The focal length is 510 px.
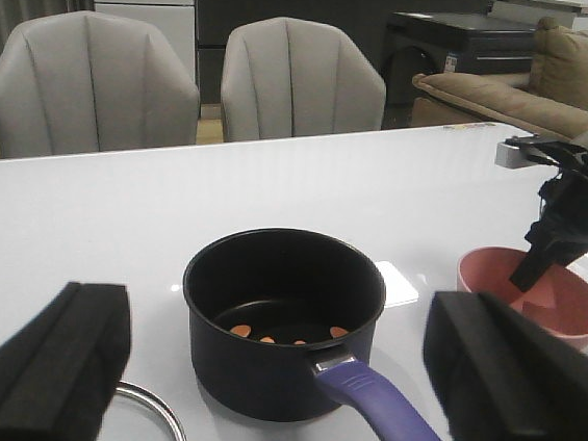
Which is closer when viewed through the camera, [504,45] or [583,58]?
[583,58]

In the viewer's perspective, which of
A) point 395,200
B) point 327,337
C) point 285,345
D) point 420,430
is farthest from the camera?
point 395,200

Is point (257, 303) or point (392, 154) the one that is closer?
point (257, 303)

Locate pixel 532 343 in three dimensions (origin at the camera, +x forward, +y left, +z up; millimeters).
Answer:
(84, -38, -20)

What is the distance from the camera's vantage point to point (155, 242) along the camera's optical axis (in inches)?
24.77

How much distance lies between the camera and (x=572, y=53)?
1.759 metres

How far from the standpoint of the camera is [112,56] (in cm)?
125.5

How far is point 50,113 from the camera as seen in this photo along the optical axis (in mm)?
1218

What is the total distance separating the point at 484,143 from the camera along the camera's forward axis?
1046mm

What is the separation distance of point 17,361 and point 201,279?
15.27 inches

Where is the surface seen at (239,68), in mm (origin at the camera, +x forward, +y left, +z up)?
(1296, 139, 391)

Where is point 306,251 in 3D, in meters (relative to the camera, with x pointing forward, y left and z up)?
(0.496, -0.012, -0.030)

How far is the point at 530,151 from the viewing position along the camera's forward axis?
47.9 centimetres

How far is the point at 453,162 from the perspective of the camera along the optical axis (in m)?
0.936

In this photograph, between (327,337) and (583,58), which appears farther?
(583,58)

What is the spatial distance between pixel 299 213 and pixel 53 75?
0.826 meters

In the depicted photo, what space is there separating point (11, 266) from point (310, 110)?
1012 millimetres

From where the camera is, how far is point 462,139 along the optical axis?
3.451 ft

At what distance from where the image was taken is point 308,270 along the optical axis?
1.652 feet

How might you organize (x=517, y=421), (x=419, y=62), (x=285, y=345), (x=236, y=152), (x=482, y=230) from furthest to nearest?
(x=419, y=62), (x=236, y=152), (x=482, y=230), (x=285, y=345), (x=517, y=421)

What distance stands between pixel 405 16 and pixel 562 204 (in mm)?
2051

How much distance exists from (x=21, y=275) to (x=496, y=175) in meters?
0.747
